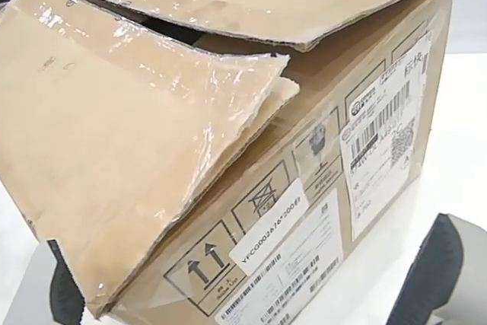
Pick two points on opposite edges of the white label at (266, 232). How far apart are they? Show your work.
Real size ~ 5.1 cm
Edges: (238, 266), (303, 189)
Apparent size = sqrt((303 - 238)**2 + (266 - 189)**2) = 101 px
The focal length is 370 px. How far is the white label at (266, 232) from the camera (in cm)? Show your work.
Depth = focal length * real size / apparent size = 370 * 5.1 / 101 = 18.7 cm
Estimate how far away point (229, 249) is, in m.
0.173
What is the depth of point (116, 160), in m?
0.167
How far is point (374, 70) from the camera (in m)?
0.180
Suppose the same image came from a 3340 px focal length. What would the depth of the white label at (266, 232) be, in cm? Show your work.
Depth = focal length * real size / apparent size = 3340 * 5.1 / 101 = 168.7 cm
